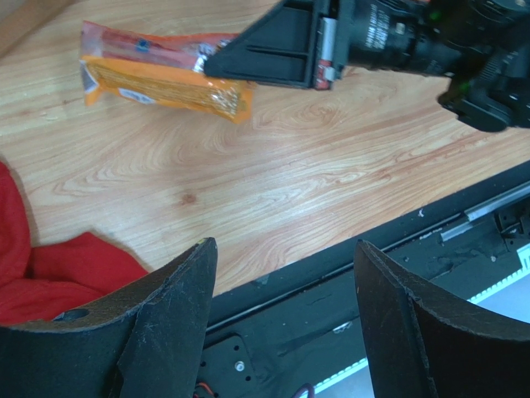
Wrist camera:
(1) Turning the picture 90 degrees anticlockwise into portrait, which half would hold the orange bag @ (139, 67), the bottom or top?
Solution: Bottom.
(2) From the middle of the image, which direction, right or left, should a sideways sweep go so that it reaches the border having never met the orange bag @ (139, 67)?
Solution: Right.
